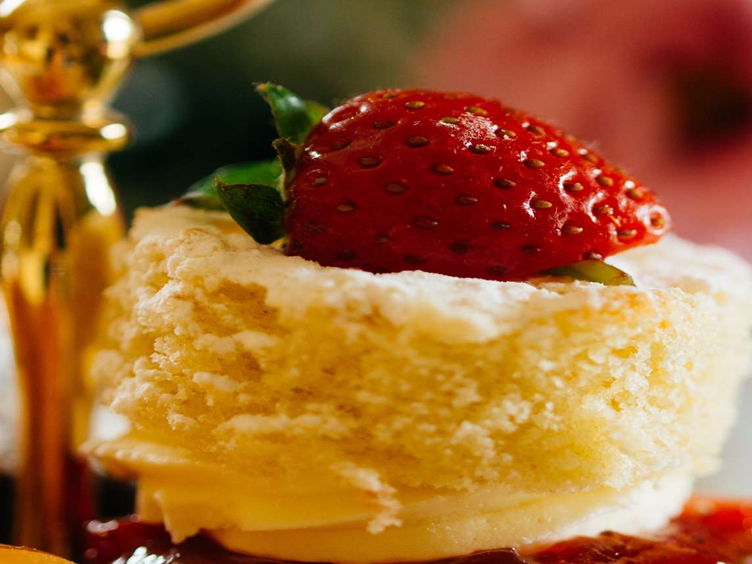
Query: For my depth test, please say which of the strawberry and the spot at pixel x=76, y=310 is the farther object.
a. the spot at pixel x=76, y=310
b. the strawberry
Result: a
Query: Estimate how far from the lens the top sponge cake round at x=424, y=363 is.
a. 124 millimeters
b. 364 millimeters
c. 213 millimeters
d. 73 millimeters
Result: a
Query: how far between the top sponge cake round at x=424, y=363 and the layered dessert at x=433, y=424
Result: 5 millimeters
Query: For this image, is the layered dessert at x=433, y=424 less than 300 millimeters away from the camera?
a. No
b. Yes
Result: b
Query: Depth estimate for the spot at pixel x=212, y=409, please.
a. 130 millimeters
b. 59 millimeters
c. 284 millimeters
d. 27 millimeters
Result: a
